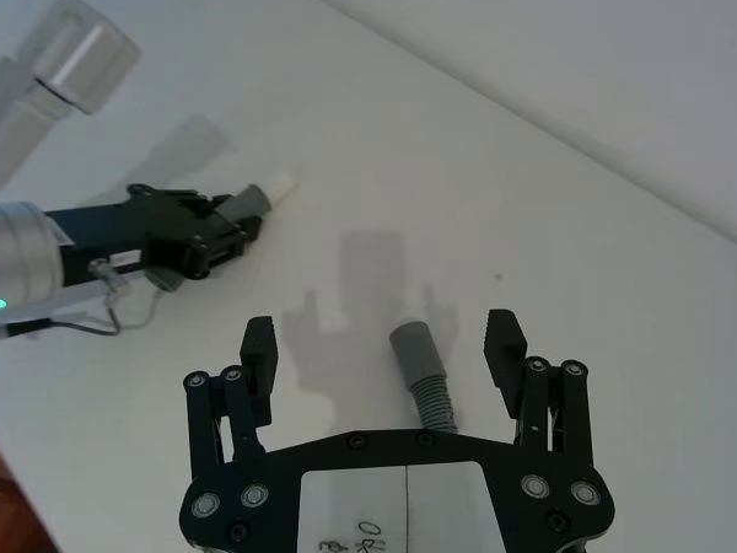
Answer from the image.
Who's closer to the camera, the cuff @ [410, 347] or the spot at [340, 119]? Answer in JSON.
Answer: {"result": "cuff @ [410, 347]"}
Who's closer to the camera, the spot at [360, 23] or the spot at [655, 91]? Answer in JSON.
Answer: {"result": "spot at [655, 91]"}
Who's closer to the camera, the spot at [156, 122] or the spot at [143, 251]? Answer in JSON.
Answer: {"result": "spot at [143, 251]"}
